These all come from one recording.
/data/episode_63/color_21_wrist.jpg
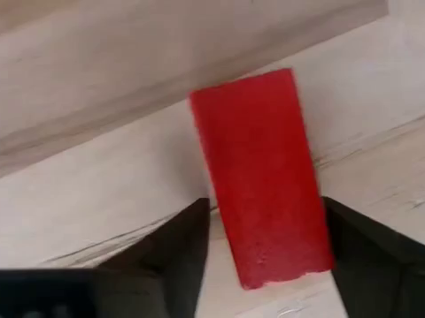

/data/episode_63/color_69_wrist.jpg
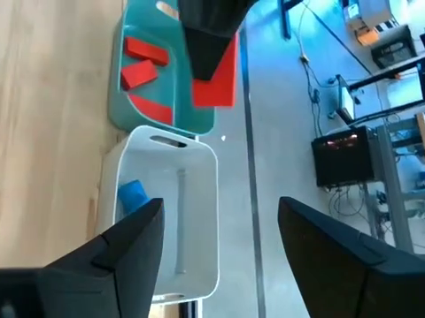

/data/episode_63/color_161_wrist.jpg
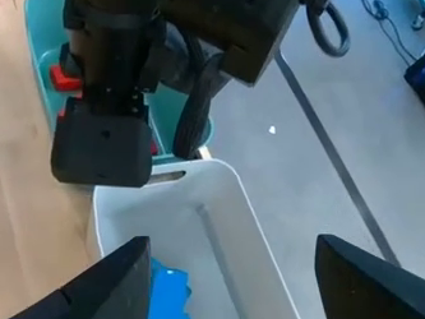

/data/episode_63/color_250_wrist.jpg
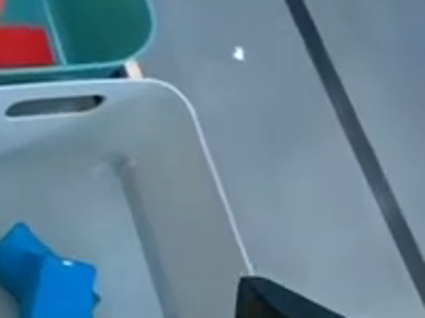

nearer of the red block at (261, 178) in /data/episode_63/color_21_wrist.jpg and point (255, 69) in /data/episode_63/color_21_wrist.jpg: the red block at (261, 178) in /data/episode_63/color_21_wrist.jpg
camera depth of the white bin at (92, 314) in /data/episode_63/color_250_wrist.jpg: 0.352 m
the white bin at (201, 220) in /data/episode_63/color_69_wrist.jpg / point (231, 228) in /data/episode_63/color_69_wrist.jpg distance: 1.416 m
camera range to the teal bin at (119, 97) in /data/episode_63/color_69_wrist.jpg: 0.358 m
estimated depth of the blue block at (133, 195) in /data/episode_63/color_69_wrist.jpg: 0.361 m
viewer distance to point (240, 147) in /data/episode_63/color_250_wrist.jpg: 1.739 m
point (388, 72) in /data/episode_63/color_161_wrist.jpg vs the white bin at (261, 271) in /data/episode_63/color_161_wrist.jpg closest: the white bin at (261, 271) in /data/episode_63/color_161_wrist.jpg
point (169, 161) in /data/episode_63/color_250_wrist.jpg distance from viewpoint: 0.401 m
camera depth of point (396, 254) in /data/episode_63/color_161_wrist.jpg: 1.812 m
